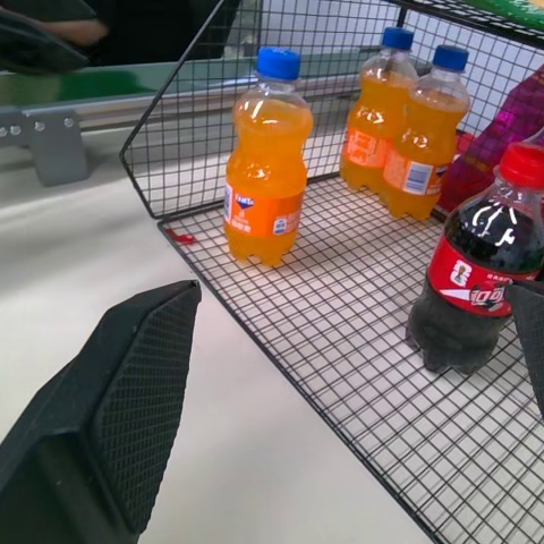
Q1. How wide must the gripper open to fit around the bottle seen at (272, 118)?
[A] 0.05 m
[B] 0.10 m
[C] 0.03 m
A1. A

Q2. longest dimension the bottle seen at (272, 118)
[A] 0.29 m
[B] 0.15 m
[C] 0.04 m
[D] 0.08 m
A2. B

Q3. What's the distance to the bottle seen at (272, 118) from the camera position?
[A] 0.86 m
[B] 0.18 m
[C] 0.51 m
[D] 0.30 m
A3. D

